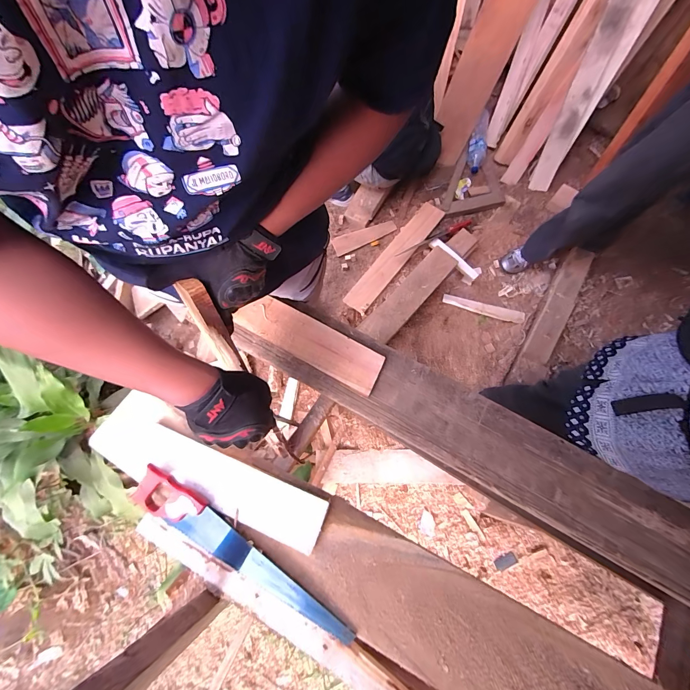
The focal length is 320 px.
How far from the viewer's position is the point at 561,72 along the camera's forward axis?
128.6 centimetres

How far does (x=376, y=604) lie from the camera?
555 mm

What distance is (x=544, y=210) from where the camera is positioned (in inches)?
59.56

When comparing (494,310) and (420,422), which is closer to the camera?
(420,422)

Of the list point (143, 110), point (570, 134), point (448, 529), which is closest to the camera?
point (143, 110)

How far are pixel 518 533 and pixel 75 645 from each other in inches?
88.02

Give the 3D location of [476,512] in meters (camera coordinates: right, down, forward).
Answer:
(0.494, 0.629, 1.217)

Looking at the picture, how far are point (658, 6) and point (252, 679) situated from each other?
321.9cm

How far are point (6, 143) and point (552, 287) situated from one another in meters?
1.573

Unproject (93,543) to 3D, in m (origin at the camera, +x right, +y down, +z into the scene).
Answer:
(-1.342, 1.060, 1.733)

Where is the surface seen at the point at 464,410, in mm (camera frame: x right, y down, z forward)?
(239, 130, 648)

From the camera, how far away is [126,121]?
8.37 inches

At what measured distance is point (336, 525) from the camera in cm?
59.1

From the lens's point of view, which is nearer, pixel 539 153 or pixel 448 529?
pixel 448 529

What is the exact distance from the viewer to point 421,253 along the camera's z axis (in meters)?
1.473

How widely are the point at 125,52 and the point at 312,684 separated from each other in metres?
2.210

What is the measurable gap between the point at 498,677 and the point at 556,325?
3.754ft

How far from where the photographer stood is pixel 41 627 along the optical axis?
1.582 metres

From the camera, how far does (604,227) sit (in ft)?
4.663

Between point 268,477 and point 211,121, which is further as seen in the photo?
point 268,477

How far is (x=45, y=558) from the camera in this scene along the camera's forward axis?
1.033 metres

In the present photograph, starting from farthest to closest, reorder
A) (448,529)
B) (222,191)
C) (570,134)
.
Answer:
(570,134), (448,529), (222,191)

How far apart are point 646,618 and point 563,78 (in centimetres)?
195.6
